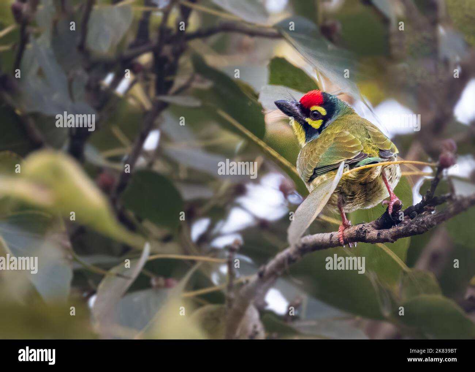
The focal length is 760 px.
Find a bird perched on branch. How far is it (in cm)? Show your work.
Location: (337, 147)
Opposite edges: (301, 97), (390, 214)
Apparent size = √((390 − 301)² + (214 − 97)²) = 147 px
Physical size ≈ 10.8 cm
Distance = focal length × physical size / apparent size = 760 × 10.8 / 147 = 55.8 cm
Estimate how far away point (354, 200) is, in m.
0.55
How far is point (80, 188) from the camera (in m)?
0.33
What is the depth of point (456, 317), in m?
0.76
